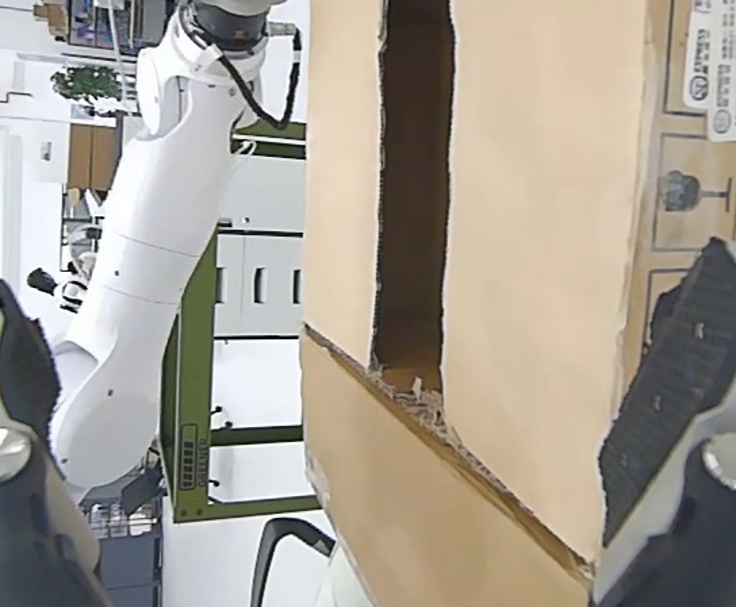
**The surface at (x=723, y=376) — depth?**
About 0.081 m from the camera.

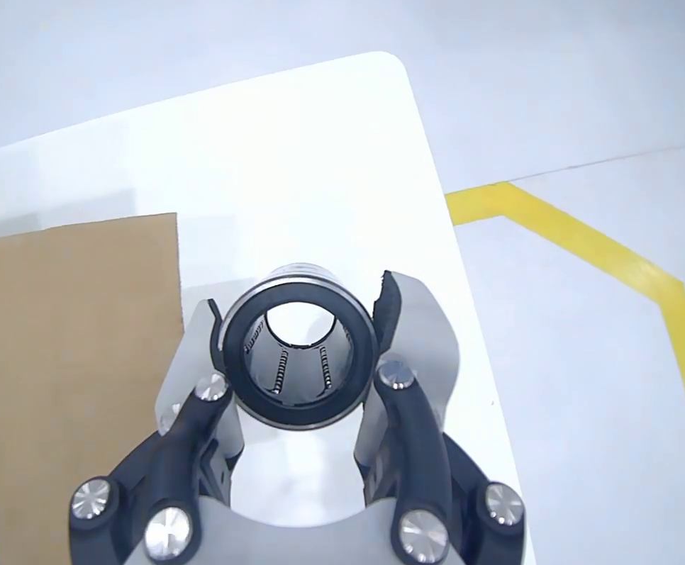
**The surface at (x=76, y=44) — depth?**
About 1.111 m from the camera.

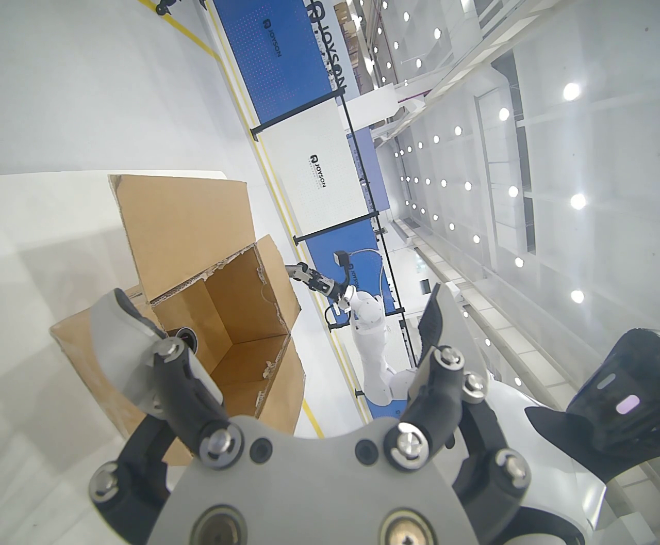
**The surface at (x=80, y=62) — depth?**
About 1.000 m from the camera.

